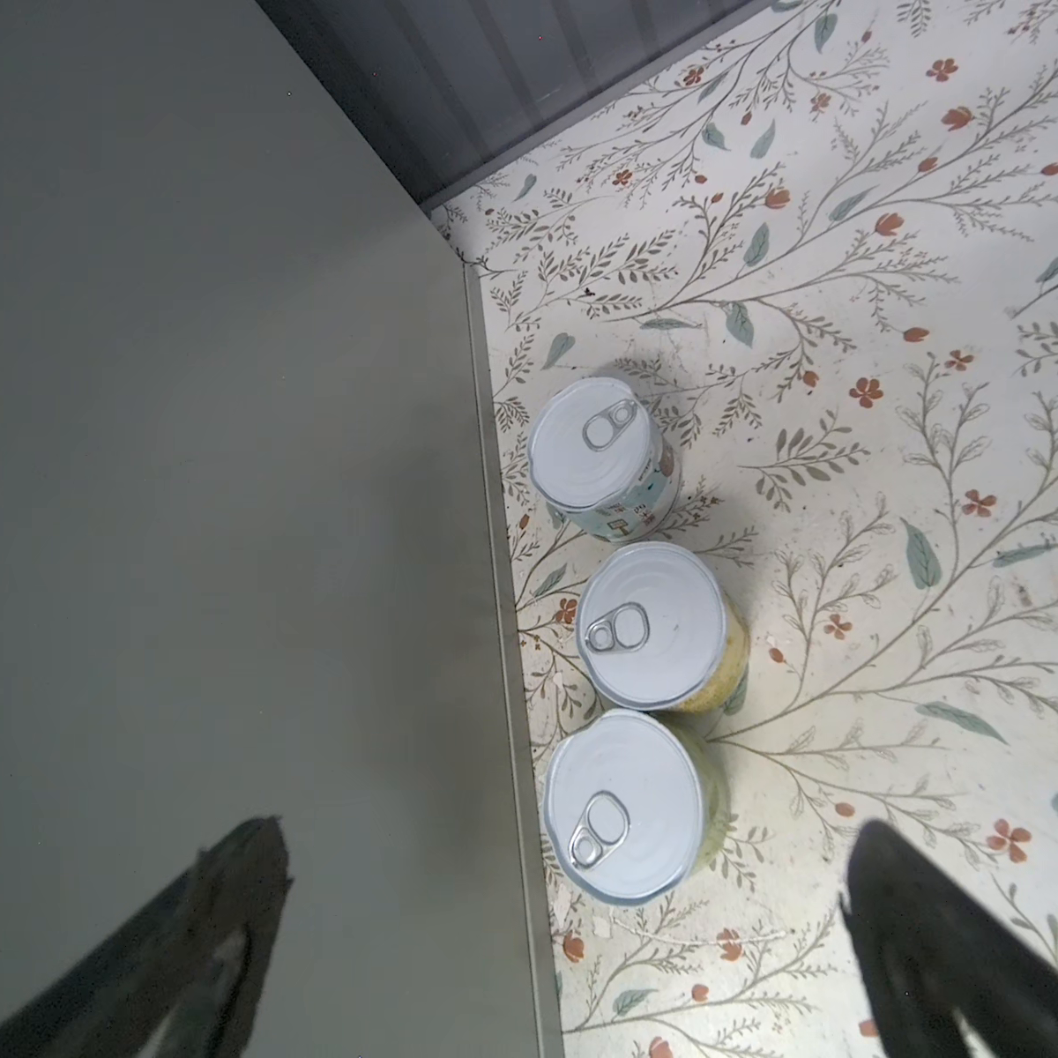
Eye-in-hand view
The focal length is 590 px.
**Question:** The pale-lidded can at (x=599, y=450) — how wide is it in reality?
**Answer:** Around 71 mm across.

